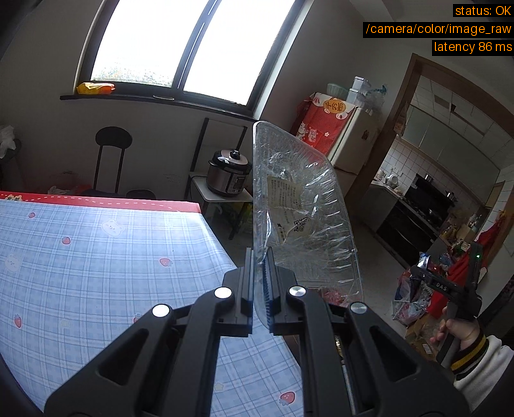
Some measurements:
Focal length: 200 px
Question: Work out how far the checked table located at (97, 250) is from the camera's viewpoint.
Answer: about 0.33 metres

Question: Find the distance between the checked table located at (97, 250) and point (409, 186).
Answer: about 3.81 metres

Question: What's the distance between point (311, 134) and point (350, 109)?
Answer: about 0.40 metres

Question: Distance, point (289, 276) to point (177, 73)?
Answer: about 1.45 metres

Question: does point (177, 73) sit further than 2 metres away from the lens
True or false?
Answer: false

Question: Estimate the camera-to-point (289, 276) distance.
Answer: about 0.09 metres

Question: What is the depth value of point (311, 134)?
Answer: about 1.49 metres

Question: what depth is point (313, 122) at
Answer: about 1.46 metres

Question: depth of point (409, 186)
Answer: about 2.65 metres

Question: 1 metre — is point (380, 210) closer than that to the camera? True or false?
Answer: false

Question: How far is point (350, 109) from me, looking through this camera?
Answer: about 1.20 metres

